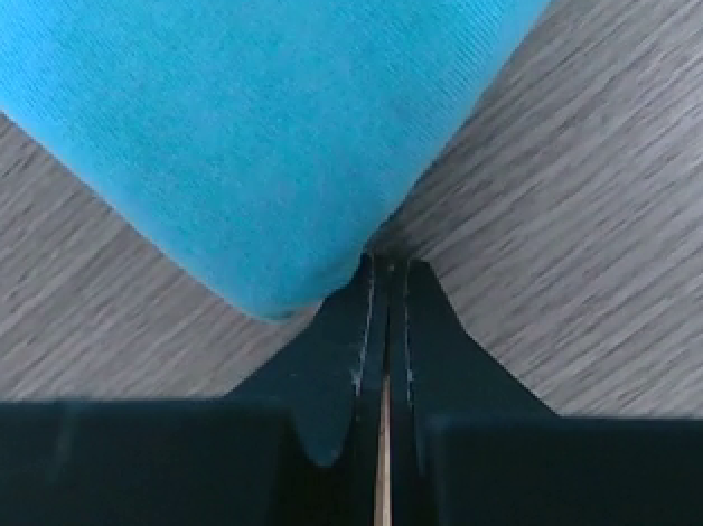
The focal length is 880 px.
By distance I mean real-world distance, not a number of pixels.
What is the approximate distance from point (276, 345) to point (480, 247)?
0.042 metres

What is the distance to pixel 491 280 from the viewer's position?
0.151m

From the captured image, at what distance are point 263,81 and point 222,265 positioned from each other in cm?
2.6

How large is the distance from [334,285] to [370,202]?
0.047 feet

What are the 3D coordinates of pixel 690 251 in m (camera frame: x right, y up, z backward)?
(0.057, 0.002, -0.144)

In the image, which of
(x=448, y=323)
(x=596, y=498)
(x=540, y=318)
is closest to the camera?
(x=596, y=498)

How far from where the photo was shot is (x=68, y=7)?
119mm

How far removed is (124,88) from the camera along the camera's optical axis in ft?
0.396

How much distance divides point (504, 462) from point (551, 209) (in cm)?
11.6

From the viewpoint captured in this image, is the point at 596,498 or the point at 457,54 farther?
the point at 457,54

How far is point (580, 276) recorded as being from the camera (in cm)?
14.8

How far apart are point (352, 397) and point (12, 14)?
74 millimetres

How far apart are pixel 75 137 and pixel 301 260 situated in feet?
0.118

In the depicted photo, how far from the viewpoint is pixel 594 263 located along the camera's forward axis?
0.482ft

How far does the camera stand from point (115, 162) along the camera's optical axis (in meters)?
0.124

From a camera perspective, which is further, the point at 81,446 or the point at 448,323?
the point at 448,323

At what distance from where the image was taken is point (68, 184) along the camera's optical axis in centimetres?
16.0

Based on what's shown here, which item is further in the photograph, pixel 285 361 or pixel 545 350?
pixel 545 350

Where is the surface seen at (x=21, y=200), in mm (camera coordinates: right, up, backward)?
(-60, 12, -163)

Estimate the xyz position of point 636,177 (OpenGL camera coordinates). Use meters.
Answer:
(0.047, 0.014, -0.142)

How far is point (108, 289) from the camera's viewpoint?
0.165 meters

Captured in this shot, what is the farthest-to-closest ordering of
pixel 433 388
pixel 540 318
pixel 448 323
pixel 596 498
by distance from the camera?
pixel 540 318
pixel 448 323
pixel 433 388
pixel 596 498

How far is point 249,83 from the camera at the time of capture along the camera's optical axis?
4.65 inches
